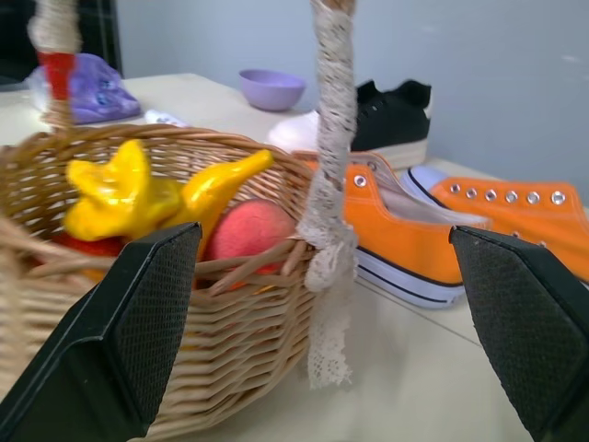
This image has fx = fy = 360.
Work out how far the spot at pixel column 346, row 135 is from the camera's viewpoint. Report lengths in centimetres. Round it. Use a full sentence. Measured from the camera, the spot at pixel column 346, row 135 is 14 cm away.
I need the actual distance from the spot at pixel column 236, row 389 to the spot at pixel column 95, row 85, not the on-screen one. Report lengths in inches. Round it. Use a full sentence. The 3D distance between the spot at pixel column 236, row 389 and the spot at pixel column 95, row 85 comes to 21 in.
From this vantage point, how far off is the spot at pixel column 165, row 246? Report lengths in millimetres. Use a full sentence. From the lens, the spot at pixel column 165, row 246 is about 78 mm away.
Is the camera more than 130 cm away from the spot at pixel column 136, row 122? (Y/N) N
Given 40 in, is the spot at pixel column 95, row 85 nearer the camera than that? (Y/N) Y
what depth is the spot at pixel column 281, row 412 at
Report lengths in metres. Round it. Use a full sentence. The spot at pixel column 281, row 412 sits 0.19 m from the camera.
